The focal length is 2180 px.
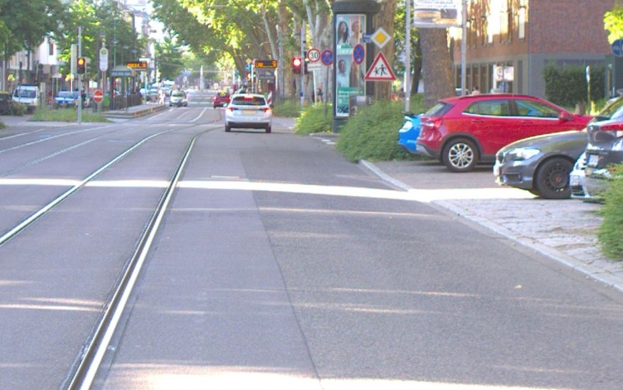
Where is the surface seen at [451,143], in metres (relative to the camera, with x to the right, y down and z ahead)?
(2.71, -0.99, 42.54)

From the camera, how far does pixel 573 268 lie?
66.7 feet

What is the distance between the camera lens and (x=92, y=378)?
11638 millimetres

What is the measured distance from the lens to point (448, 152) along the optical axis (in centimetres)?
4262

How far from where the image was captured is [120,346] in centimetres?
1327

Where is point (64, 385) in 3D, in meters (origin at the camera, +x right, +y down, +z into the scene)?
(-1.29, 0.98, 11.41)

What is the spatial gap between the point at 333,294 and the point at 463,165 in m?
26.0

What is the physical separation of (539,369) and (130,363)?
2.30 m

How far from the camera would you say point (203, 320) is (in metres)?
14.8

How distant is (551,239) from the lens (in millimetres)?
23817

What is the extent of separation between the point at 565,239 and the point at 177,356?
37.3 ft

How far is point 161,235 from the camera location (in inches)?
909

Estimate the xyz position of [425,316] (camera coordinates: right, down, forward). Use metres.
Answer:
(0.79, 0.83, 15.25)

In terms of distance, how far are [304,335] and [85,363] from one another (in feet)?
6.42

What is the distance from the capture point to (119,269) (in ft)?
60.9

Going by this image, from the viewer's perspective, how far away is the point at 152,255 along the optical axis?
20244 millimetres
